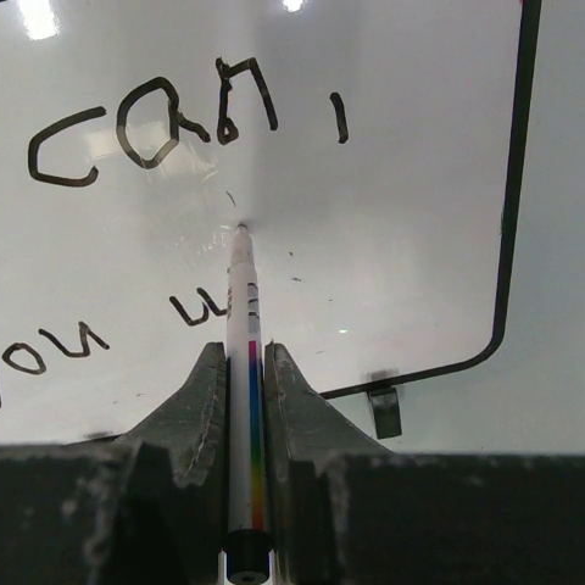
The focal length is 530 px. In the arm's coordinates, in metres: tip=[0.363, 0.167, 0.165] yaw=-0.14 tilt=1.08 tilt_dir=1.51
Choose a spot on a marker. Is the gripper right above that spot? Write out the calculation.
Marker: at (249, 541)
Where the gripper would land: (249, 354)
Offset right in the image ≈ 0.009 m
Offset up in the image ≈ -0.035 m
Image right, in the arm's axes = (cos(yaw), sin(yaw)) = (cos(-0.14), sin(-0.14)) = (0.990, -0.140)
Image up, in the arm's axes = (-sin(yaw), cos(yaw)) = (0.140, 0.990)
Move = offset right · image right + offset up · image up = 0.009 · (0.990, -0.140) + (-0.035) · (0.140, 0.990) = (0.004, -0.036) m
Goal = tip + move = (0.363, 0.167) + (0.004, -0.036) = (0.367, 0.131) m
Distance to move = √(0.004² + (-0.036)²) = 0.036 m
Lined up (within 0.02 m)? 0.036 ≥ 0.02, so no
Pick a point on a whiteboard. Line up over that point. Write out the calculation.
Whiteboard: at (22, 159)
Where the gripper would land: (249, 354)
Offset right in the image ≈ -0.079 m
Offset up in the image ≈ 0.068 m
Image right, in the arm's axes = (cos(yaw), sin(yaw)) = (cos(-0.14), sin(-0.14)) = (0.990, -0.140)
Image up, in the arm's axes = (-sin(yaw), cos(yaw)) = (0.140, 0.990)
Move = offset right · image right + offset up · image up = -0.079 · (0.990, -0.140) + 0.068 · (0.140, 0.990) = (-0.069, 0.078) m
Goal = tip + move = (0.363, 0.167) + (-0.069, 0.078) = (0.294, 0.245) m
Distance to move = √((-0.069)² + 0.078²) = 0.104 m
Lined up already (within 0.02 m)? 0.104 ≥ 0.02, so no
